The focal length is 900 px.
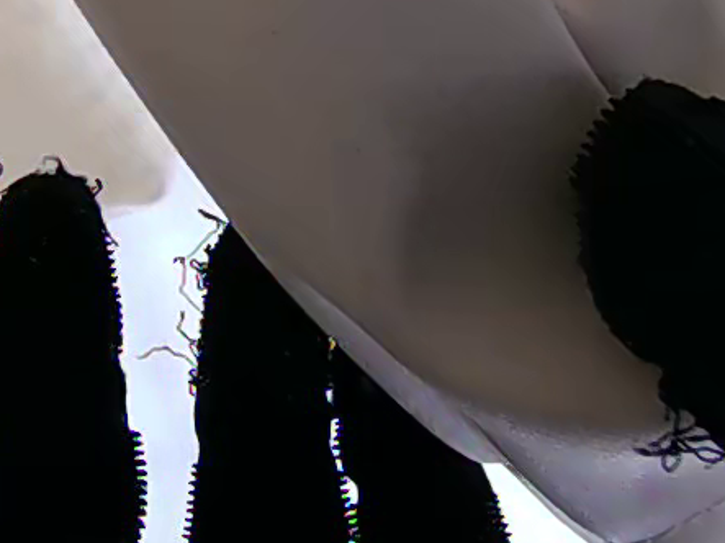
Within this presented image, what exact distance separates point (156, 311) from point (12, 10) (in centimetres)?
18.6

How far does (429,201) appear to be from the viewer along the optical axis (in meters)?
0.10

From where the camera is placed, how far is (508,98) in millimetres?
102

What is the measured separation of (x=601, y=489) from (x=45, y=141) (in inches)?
16.47

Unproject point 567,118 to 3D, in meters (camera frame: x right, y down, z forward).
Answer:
(0.023, -0.017, 0.103)

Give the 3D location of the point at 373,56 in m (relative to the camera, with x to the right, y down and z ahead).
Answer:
(0.001, -0.024, 0.099)

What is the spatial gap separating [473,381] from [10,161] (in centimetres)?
41.0

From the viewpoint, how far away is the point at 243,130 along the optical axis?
0.325 ft

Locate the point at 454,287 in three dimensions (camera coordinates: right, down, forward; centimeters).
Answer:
(1.0, 0.2, 10.3)

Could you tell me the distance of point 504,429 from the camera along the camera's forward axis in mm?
104

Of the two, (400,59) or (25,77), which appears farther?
(25,77)

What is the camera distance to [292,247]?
10.1 centimetres

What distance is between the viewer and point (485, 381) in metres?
0.10

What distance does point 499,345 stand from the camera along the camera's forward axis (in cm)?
10.3

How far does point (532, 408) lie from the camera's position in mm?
103

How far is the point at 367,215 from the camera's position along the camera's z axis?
0.331ft

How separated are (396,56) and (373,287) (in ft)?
0.09
